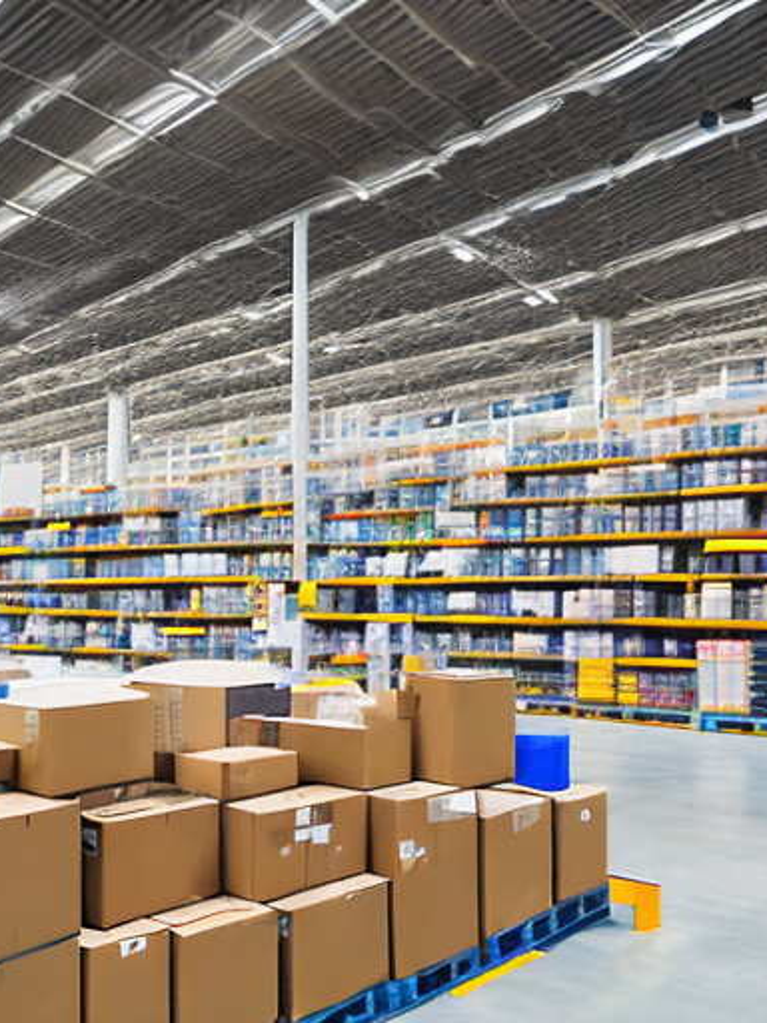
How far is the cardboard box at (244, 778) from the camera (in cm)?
275.6
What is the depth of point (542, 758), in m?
3.590
